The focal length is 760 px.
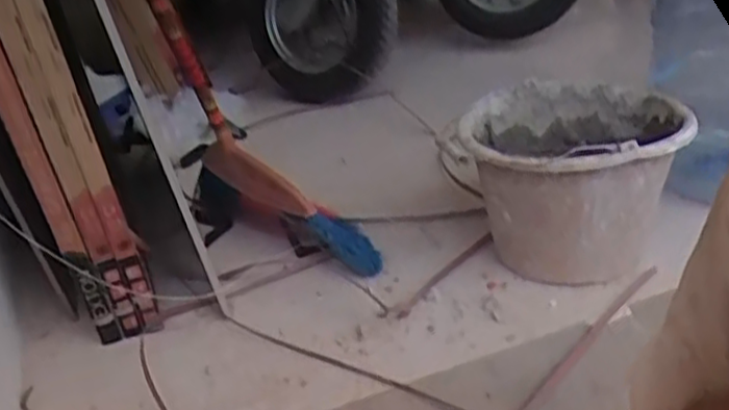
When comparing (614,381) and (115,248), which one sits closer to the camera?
(614,381)

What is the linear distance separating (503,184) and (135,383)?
1.641ft

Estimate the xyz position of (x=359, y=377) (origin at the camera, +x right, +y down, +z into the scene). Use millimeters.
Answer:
(-5, 196, 858)

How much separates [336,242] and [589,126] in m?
0.42

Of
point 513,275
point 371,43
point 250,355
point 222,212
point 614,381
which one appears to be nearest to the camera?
point 614,381

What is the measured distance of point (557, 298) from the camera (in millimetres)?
946

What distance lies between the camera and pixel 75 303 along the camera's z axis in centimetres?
100.5

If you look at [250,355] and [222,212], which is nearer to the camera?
[250,355]

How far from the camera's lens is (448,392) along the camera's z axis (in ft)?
2.73

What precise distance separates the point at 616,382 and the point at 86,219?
0.63m

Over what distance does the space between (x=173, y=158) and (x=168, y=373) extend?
722mm

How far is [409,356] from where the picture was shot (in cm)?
88.3

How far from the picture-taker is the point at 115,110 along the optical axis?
1.64 meters

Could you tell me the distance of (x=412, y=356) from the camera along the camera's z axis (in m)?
0.88

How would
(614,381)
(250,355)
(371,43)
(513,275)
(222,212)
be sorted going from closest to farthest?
(614,381)
(250,355)
(513,275)
(222,212)
(371,43)

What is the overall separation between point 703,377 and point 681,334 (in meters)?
0.03

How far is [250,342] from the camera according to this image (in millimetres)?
938

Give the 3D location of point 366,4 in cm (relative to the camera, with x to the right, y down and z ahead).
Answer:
(0.3, -40.6, 153.0)

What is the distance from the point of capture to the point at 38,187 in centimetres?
84.4

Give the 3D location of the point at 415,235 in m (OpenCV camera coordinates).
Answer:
(0.075, 0.046, 1.120)

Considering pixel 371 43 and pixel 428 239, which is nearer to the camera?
pixel 428 239

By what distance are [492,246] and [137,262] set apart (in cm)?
48.3

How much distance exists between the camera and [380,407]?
2.673 feet
